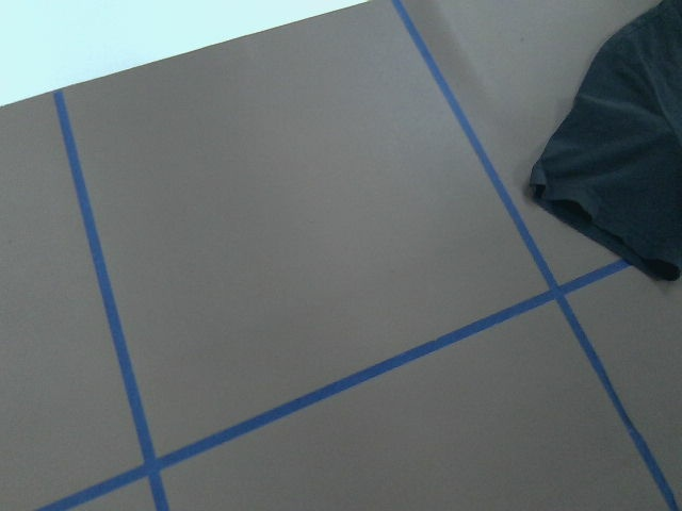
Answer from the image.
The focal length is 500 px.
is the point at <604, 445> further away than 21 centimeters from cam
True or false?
True
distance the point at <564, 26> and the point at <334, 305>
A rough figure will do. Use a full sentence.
The vector from the point at <564, 26> to the point at <334, 305> has a length of 45 centimeters.
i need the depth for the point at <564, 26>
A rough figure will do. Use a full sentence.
The point at <564, 26> appears at a camera distance of 60 centimeters.
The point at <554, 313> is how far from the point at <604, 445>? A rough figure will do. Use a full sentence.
Going straight from the point at <604, 445> to the point at <554, 313> covers 12 centimeters.
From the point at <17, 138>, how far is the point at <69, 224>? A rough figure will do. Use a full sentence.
The point at <17, 138> and the point at <69, 224> are 12 centimeters apart.
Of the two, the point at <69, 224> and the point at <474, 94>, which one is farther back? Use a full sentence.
As for the point at <69, 224> and the point at <474, 94>, the farther away is the point at <474, 94>.
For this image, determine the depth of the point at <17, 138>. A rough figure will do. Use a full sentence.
Looking through the camera, the point at <17, 138> is about 51 centimeters away.
